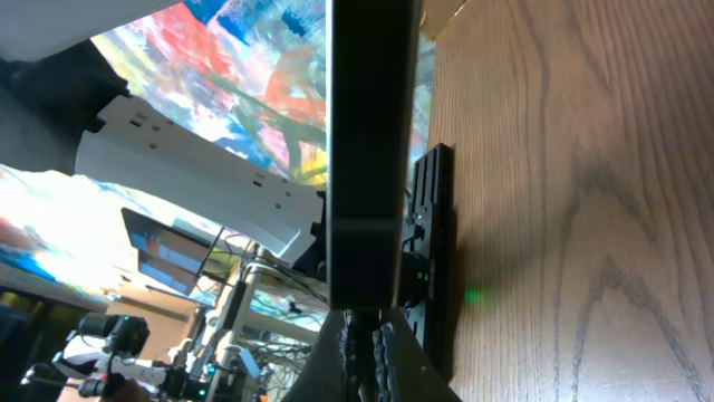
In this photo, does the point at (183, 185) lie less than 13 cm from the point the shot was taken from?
no

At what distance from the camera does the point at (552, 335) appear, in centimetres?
26.8 cm

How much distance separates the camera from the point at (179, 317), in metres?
3.440 m

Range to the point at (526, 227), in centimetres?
33.3 cm

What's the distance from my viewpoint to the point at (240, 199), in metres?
0.313 m

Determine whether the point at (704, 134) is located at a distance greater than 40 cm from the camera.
no

